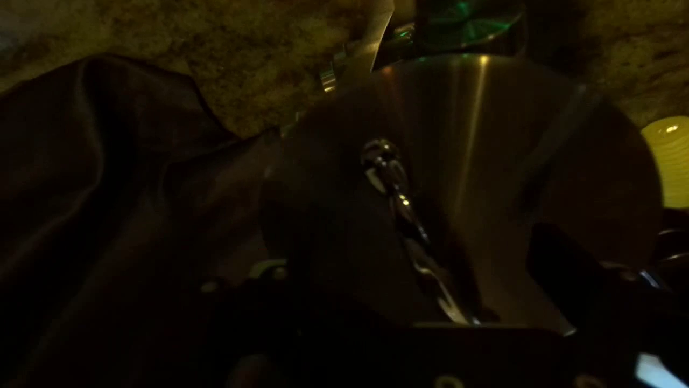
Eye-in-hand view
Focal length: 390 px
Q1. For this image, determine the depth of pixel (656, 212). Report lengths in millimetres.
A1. It's roughly 153 millimetres from the lens.

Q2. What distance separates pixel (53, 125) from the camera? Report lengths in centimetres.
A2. Around 47.1 centimetres.

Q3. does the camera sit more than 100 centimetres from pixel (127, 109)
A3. No.

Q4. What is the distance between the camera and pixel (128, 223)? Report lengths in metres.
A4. Looks like 0.514 metres.

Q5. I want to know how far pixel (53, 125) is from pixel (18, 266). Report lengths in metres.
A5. Estimated: 0.169 metres.

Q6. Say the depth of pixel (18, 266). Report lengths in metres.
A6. Roughly 0.408 metres from the viewpoint.

